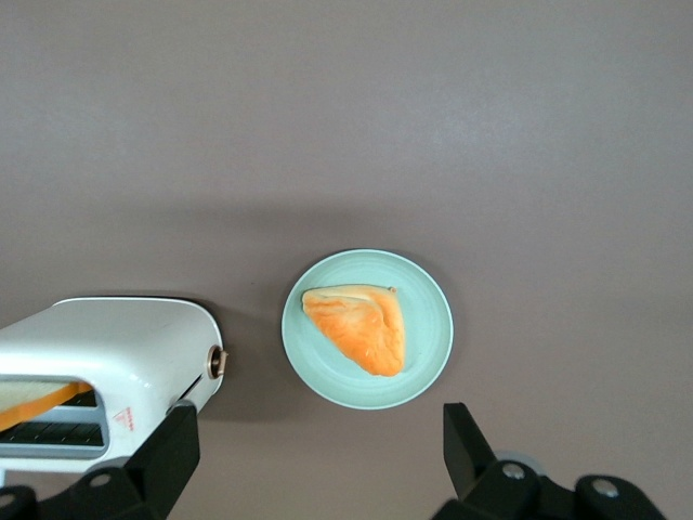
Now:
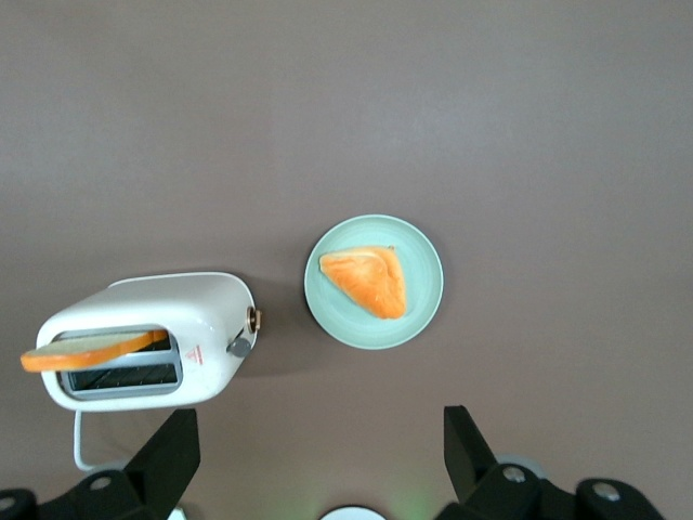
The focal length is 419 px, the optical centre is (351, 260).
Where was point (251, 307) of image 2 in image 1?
[217, 345]
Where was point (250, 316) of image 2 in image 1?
[212, 359]
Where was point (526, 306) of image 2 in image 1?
[555, 374]
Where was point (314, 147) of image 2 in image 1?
[306, 159]
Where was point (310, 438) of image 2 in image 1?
[280, 495]
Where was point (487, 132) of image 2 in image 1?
[528, 156]
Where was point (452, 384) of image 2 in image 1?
hidden
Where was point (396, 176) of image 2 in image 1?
[406, 201]
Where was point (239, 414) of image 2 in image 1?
[201, 460]
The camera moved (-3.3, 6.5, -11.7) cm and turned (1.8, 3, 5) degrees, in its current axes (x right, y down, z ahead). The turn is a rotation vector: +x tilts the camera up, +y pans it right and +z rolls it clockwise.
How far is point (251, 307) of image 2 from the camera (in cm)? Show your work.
Same point in image 1: (217, 345)
Lens distortion: small
Without the rotation = (217, 345) rotated by (-1.8, -3, -5) degrees = (200, 373)
Shift in y = 373 - 307 = 66 px
Pixels from centre = 373 - 260 = 113 px
Depth = (focal length × move down - pixels from centre × move ahead) / shift = (419 × 6.5 - 113 × (-11.7)) / 66 = (2723.5 - (-1322.1)) / 66 = 4045.6 / 66 = 61.3 cm
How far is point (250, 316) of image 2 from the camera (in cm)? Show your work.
Same point in image 1: (212, 359)
Lens distortion: small
Without the rotation = (212, 359) rotated by (-1.8, -3, -5) degrees = (196, 388)
Shift in y = 388 - 316 = 72 px
Pixels from centre = 388 - 260 = 128 px
Depth = (focal length × move down - pixels from centre × move ahead) / shift = (419 × 6.5 - 128 × (-11.7)) / 72 = (2723.5 - (-1497.6)) / 72 = 4221.1 / 72 = 58.6 cm
